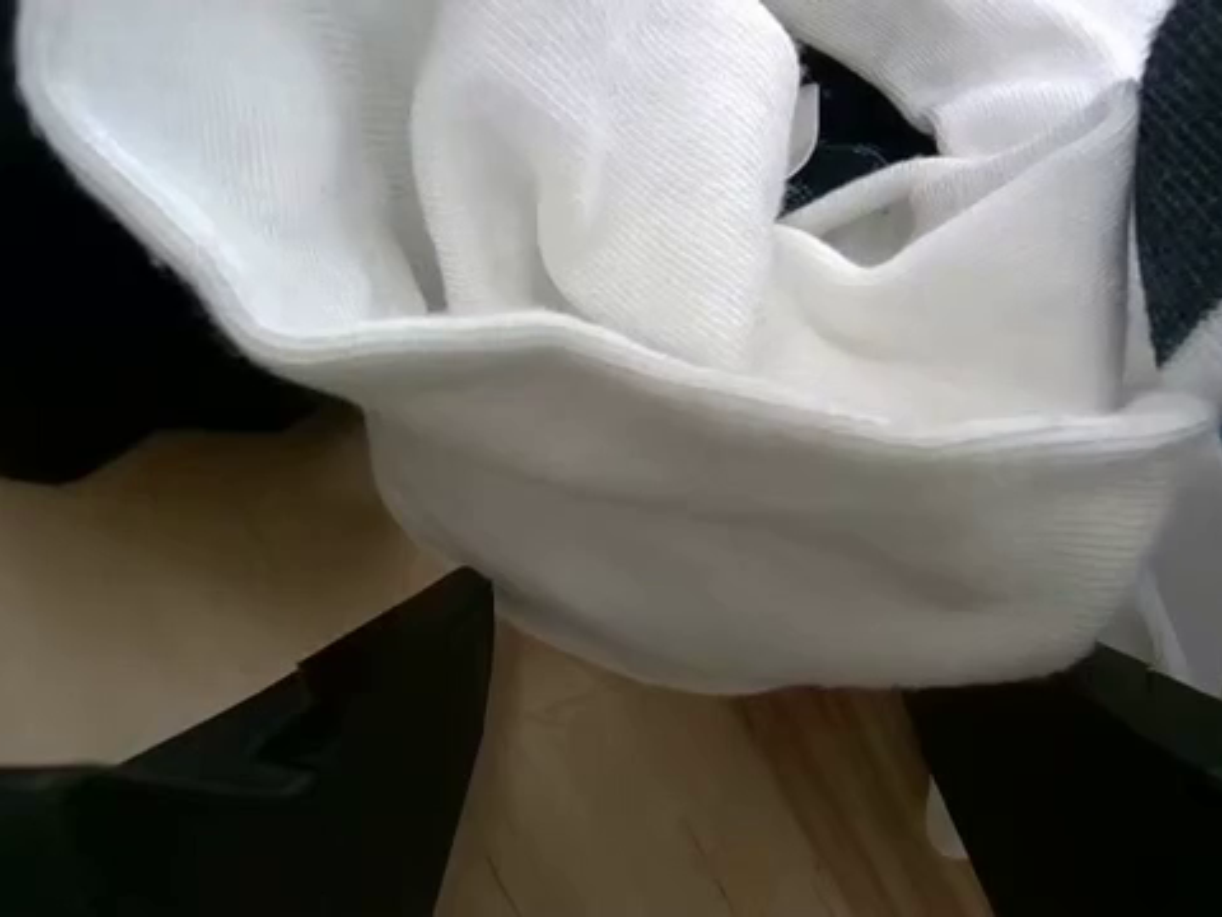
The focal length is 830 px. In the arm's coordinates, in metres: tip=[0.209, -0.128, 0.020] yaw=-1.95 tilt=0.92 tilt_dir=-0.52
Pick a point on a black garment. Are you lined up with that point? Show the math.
Black garment: pixel (3, 340)
Going straight down, the gripper lands at: (689, 610)
Gap right in the image ≈ -0.079 m
Gap up in the image ≈ 0.016 m
Image right, in the arm's axes = (cos(yaw), sin(yaw)) = (cos(-1.95), sin(-1.95)) = (-0.370, -0.929)
Image up, in the arm's axes = (-sin(yaw), cos(yaw)) = (0.929, -0.370)
Move = gap right × image right + gap up × image up = -0.079 × (-0.370, -0.929) + 0.016 × (0.929, -0.370) = (0.044, 0.067) m
Target = tip + move = (0.209, -0.128) + (0.044, 0.067) = (0.253, -0.061) m
Length of the move = √(0.044² + 0.067²) = 0.080 m
Lined up (within 0.02 m)? 0.080 ≥ 0.02, so no
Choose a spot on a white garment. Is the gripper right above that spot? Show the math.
White garment: pixel (772, 447)
Going straight down, the gripper lands at: (689, 610)
Gap right in the image ≈ -0.008 m (measured parallel to the ground, though from here the point appears right of the landing spot)
Gap up in the image ≈ -0.010 m (measured parallel to the ground, though from here the point appears above the landing spot)
Image right, in the arm's axes = (cos(yaw), sin(yaw)) = (cos(-1.95), sin(-1.95)) = (-0.370, -0.929)
Image up, in the arm's axes = (-sin(yaw), cos(yaw)) = (0.929, -0.370)
Move = gap right × image right + gap up × image up = -0.008 × (-0.370, -0.929) + (-0.010) × (0.929, -0.370) = (-0.006, 0.011) m
Target = tip + move = (0.209, -0.128) + (-0.006, 0.011) = (0.203, -0.117) m
Length of the move = √((-0.006)² + 0.011²) = 0.013 m
Lined up (within 0.02 m)? 0.013 < 0.02, so yes
